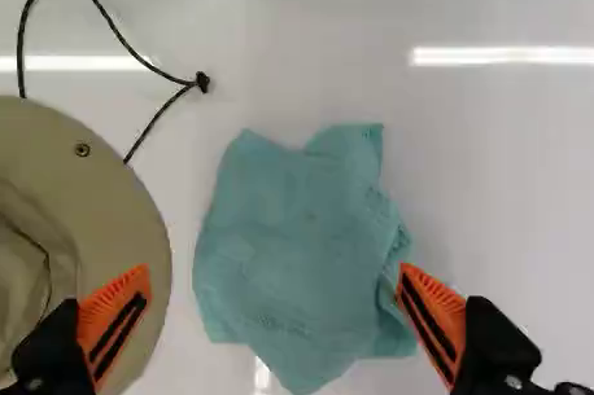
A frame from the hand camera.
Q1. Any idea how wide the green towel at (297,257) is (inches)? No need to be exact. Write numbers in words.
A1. Seven inches

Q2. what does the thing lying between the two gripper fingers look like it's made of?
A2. soft cloth, maybe terry or microfiber

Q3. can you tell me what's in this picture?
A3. a crumpled teal cloth lies on a shiny white surface next to a tan brimmed hat with a dark cord, with two orange and black gripper fingers at the bottom.

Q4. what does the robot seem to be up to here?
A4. it looks like the gripper is open and about to pick up or handle the cloth.

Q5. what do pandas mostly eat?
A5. pandas mostly eat bamboo.

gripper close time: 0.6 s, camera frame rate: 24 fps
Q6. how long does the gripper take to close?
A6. the gripper takes 0.6 s to close.

